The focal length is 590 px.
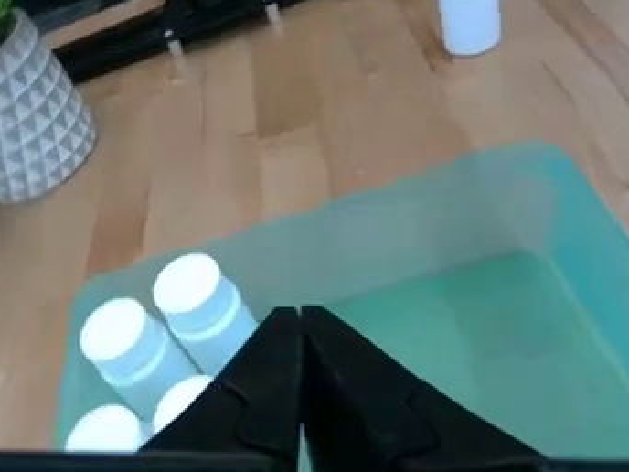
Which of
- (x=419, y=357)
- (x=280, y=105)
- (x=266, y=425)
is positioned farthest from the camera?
(x=280, y=105)

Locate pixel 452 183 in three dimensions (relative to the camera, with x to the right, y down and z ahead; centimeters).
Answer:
(6.7, -2.6, 30.7)

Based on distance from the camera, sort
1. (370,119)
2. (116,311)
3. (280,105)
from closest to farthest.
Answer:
(116,311) → (370,119) → (280,105)

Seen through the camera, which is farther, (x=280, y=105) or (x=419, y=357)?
(x=280, y=105)

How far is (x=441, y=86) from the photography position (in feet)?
1.52

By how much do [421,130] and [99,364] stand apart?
0.28m

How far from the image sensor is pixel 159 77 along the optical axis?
601mm

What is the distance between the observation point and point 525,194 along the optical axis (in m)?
0.32

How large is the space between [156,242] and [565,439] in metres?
0.28

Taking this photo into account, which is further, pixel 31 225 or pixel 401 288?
pixel 31 225

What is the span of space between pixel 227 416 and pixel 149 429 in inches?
7.89

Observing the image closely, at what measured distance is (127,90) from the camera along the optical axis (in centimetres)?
60.2

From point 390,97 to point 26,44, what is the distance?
30.0cm

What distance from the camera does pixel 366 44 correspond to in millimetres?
532

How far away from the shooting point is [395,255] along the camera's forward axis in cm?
33.3

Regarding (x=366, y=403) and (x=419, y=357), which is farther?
(x=419, y=357)

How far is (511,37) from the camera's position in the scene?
0.48 meters

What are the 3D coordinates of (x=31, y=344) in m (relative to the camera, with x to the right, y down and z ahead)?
(-0.195, 0.076, 0.386)

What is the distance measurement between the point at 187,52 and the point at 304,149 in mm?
248

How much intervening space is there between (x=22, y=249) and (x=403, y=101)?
1.077ft

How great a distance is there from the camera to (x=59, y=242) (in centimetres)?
45.8

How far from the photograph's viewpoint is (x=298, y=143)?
461 mm

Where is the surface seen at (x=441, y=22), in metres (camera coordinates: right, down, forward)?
(0.106, -0.182, 0.523)
